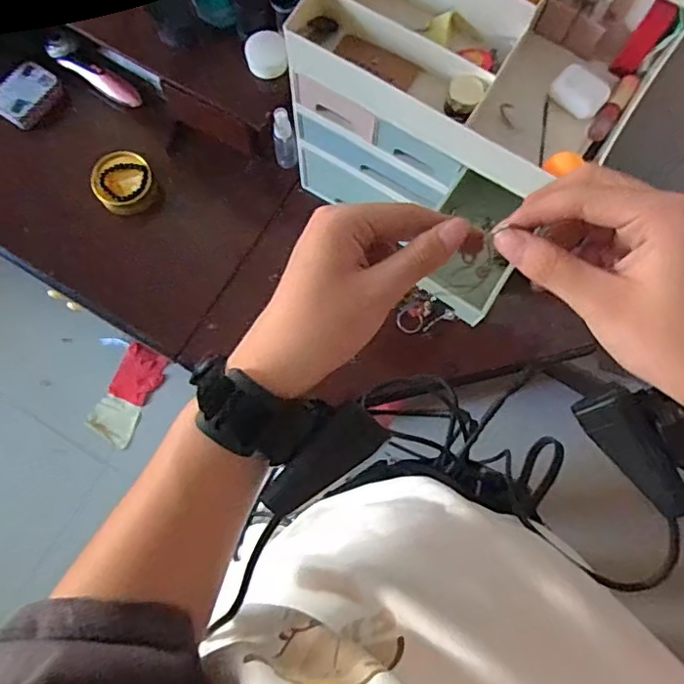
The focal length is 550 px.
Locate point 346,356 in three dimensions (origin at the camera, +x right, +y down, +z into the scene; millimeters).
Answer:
(2, 7, 274)

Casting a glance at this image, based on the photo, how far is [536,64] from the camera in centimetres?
55.8

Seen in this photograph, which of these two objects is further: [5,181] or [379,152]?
[5,181]

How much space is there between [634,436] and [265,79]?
25.67 inches

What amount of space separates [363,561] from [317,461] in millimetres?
88

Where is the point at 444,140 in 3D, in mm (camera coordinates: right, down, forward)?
(98, -194, 530)

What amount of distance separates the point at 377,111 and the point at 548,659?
482 millimetres

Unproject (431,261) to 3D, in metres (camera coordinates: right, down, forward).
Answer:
(0.046, -0.041, 0.283)

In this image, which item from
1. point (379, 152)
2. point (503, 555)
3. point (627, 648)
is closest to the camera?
point (627, 648)

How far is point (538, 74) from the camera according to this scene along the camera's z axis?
55.9 cm

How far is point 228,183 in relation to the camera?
2.761 ft

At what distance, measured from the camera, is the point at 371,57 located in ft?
1.793

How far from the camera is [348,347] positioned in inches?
10.72

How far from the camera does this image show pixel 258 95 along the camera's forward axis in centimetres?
75.8

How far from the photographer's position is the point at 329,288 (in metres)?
0.267

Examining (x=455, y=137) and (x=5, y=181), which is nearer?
(x=455, y=137)

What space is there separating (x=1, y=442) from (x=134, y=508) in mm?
1740

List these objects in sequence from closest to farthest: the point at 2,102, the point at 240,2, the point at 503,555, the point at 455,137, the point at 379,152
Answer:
the point at 503,555
the point at 455,137
the point at 379,152
the point at 240,2
the point at 2,102

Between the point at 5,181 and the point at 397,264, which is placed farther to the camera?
the point at 5,181

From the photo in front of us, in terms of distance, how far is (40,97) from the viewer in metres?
0.806

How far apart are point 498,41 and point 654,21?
13.7cm

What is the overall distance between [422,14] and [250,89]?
290 millimetres

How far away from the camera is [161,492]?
0.271 metres
